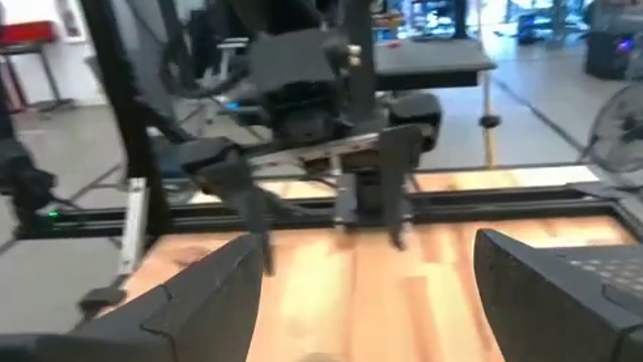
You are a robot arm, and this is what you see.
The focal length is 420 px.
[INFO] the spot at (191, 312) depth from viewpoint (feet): 0.2
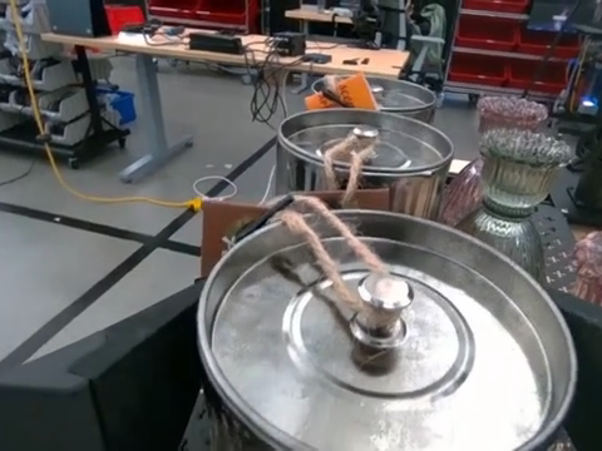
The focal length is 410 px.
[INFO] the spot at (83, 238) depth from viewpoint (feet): 6.7
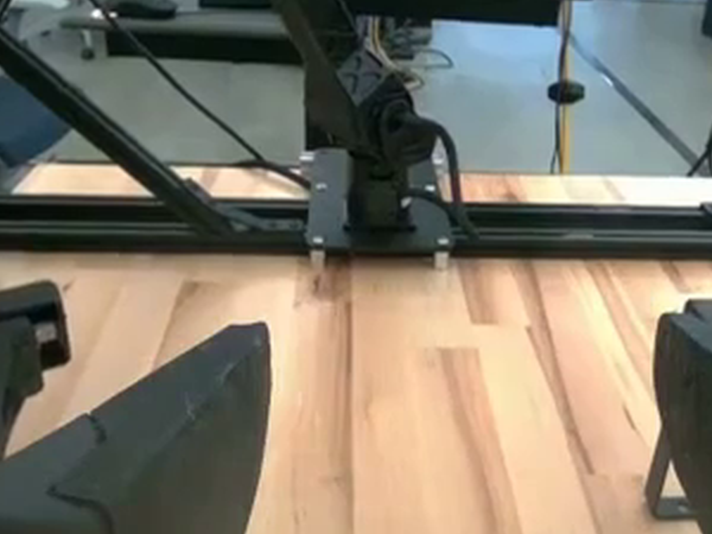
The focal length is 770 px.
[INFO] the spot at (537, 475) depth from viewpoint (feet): 1.5
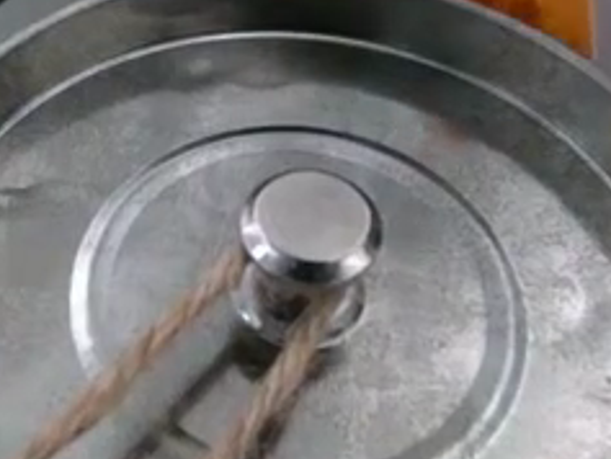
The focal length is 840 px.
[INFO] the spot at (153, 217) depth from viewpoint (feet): 0.3
